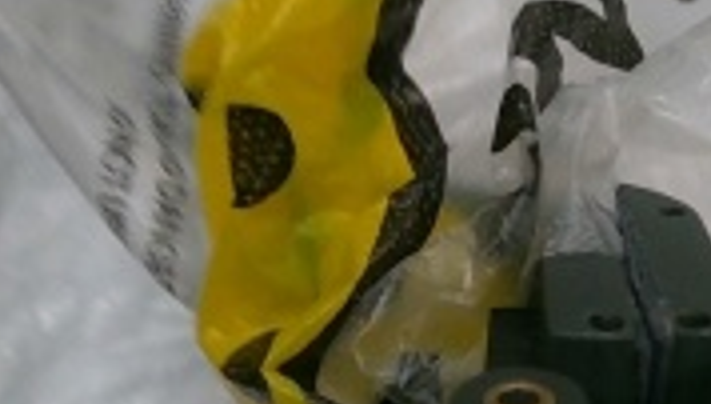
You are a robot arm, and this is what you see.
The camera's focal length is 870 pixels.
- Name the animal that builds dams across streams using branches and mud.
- The beaver.
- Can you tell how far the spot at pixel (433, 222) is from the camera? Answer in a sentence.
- From the viewpoint of this photo, the spot at pixel (433, 222) is 3.8 in away.
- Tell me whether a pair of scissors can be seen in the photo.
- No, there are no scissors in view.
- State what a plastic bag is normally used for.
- Holding or carrying things.
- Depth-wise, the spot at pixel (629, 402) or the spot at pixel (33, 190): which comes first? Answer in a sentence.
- Of the spot at pixel (629, 402) and the spot at pixel (33, 190), the camera is closer to the spot at pixel (629, 402).
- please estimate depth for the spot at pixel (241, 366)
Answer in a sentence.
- The estimated depth of the spot at pixel (241, 366) from the camera is 3.8 in.
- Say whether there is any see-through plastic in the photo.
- Yes, there is see-through plastic in view.
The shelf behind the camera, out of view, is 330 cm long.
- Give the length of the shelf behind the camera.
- The shelf behind the camera is 330 cm long.
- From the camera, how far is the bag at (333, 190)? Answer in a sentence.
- Relative to the camera, the bag at (333, 190) sits at a depth of 3.7 in.
